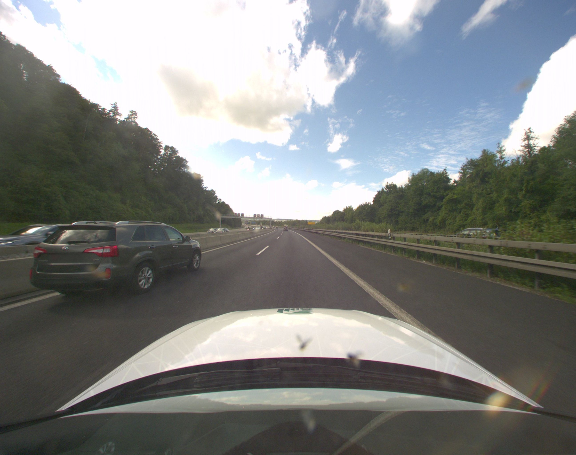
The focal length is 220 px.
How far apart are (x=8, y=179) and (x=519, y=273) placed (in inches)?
2348

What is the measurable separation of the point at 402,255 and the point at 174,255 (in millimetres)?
10835

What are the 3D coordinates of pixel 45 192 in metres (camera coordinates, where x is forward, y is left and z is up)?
(36.24, 41.54, 5.69)

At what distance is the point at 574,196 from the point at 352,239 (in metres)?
19.7

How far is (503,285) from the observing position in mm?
5358

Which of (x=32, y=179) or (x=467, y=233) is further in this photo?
(x=32, y=179)

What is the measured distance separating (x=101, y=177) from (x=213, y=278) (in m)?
73.1

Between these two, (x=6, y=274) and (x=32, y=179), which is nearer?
(x=6, y=274)

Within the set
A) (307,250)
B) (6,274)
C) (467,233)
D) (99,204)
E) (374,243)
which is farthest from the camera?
(99,204)

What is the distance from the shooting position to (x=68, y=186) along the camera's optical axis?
42.7 meters

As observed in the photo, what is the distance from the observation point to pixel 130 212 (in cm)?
5916

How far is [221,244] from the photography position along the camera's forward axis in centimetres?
1988

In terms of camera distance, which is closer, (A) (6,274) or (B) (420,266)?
(A) (6,274)

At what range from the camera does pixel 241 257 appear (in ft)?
37.1

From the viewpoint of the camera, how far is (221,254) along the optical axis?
12.4m

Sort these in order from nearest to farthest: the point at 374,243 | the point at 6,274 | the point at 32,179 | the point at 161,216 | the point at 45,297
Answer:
the point at 6,274 < the point at 45,297 < the point at 374,243 < the point at 32,179 < the point at 161,216

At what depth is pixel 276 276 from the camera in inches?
265

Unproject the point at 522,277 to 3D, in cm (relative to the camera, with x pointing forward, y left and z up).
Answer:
(595, -636, -141)

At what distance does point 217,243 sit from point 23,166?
4734 centimetres

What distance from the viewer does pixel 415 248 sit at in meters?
10.4

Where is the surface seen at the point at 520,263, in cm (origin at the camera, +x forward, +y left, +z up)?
(563, -596, -96)

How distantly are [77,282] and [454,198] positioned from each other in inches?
1782

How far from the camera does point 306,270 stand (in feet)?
24.7
